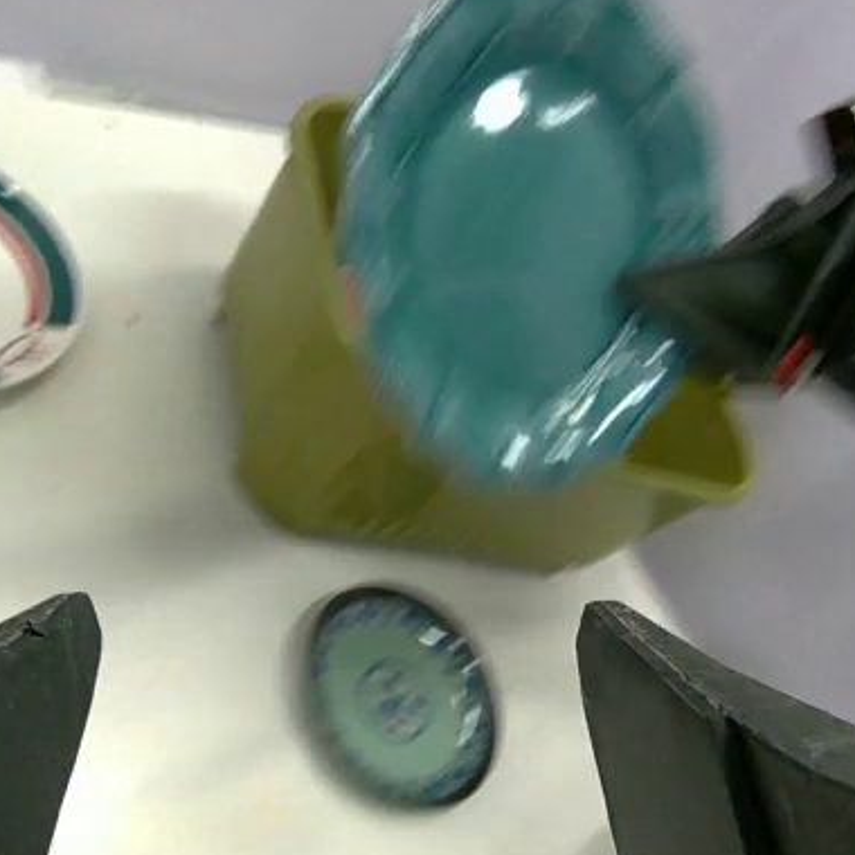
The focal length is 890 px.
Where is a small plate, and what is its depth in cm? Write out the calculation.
Location: (397, 696)
Edges: (400, 592), (400, 806)
Size in the image = 806 - 592 = 214 px
Actual size ≈ 14.3 cm
Depth = focal length · actual size / size in the image = 890 · 14.3 / 214 = 59.5 cm
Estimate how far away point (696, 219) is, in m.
0.396
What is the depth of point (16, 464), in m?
0.501
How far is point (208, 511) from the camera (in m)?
0.560
